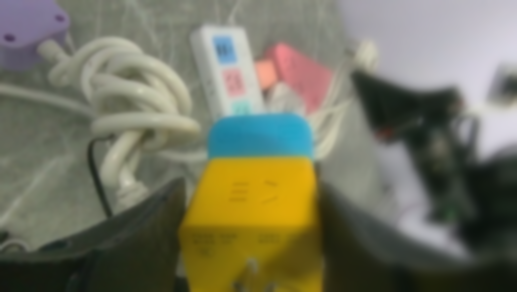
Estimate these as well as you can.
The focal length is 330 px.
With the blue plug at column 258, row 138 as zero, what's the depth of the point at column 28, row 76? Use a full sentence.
Compared with the blue plug at column 258, row 138, the point at column 28, row 76 is farther from the lens by 7.6 centimetres.
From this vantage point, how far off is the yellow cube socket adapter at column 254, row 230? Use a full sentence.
As far as I can tell, the yellow cube socket adapter at column 254, row 230 is 12.6 centimetres from the camera.
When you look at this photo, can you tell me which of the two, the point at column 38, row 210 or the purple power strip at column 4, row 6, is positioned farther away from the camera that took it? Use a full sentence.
Of the two, the point at column 38, row 210 and the purple power strip at column 4, row 6, the farther is the point at column 38, row 210.
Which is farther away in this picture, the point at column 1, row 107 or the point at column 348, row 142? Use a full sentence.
Depth comparison of the point at column 1, row 107 and the point at column 348, row 142: the farther is the point at column 348, row 142.
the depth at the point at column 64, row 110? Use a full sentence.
In camera coordinates, the point at column 64, row 110 has a depth of 29.5 centimetres.
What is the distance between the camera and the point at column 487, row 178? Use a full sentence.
Seen from the camera, the point at column 487, row 178 lies at a depth of 31.7 centimetres.
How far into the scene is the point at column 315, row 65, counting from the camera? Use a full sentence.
Relative to the camera, the point at column 315, row 65 sits at a depth of 54.6 centimetres.
